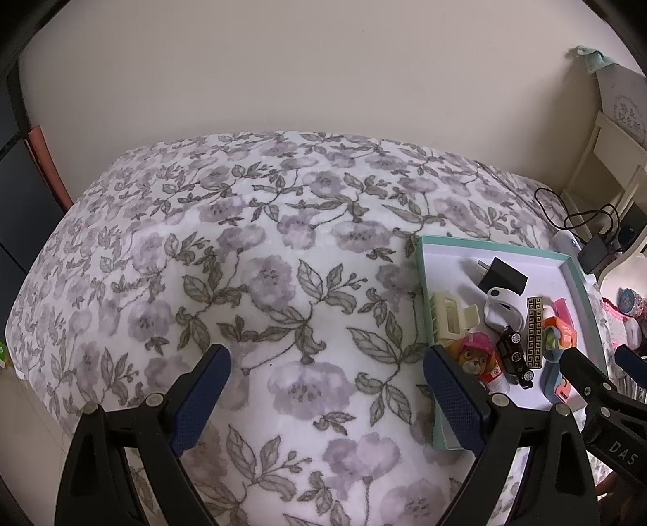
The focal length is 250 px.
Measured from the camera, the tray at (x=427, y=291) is 9.0 in away.
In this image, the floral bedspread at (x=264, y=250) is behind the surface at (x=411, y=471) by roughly 5.9 in.
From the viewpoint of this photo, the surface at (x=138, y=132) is 21.7 in away.
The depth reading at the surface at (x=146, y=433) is 1.8 in.
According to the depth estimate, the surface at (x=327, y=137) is 19.0 in from the camera.
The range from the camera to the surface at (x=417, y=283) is 10.7 in.
